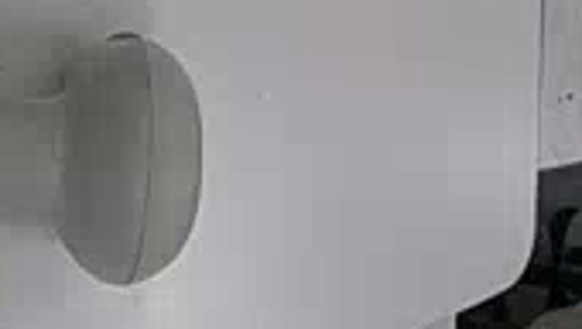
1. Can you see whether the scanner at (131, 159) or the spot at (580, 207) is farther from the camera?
spot at (580, 207)
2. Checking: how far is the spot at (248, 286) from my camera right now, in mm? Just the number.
316
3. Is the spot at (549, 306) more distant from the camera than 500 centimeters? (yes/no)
no
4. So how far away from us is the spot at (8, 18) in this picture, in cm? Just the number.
22.2
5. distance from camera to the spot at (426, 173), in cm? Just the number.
40.9
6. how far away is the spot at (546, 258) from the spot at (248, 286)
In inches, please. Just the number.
83.6
